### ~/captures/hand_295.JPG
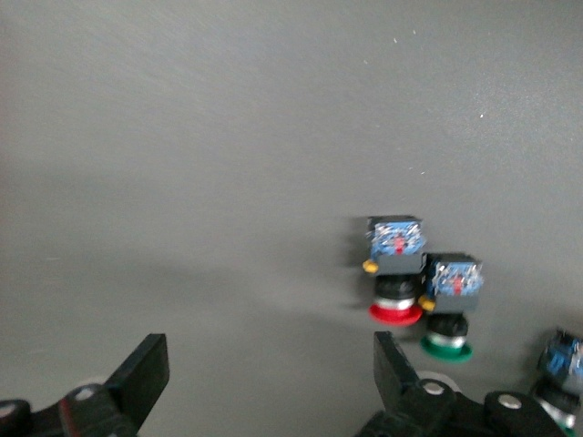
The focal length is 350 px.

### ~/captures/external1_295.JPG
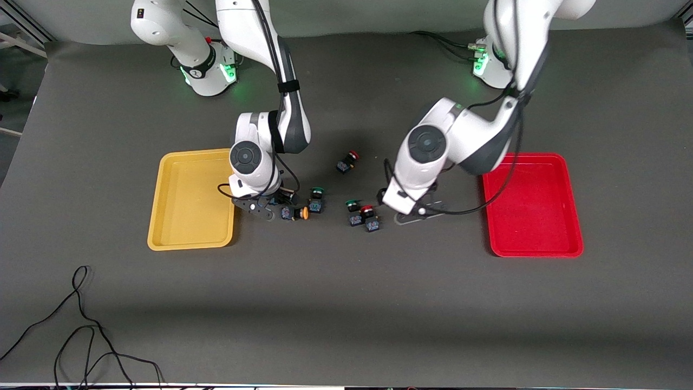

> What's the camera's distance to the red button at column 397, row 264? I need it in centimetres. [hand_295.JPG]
Around 24.9 cm
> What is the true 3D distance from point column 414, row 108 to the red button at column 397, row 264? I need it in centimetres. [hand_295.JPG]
Around 11.5 cm
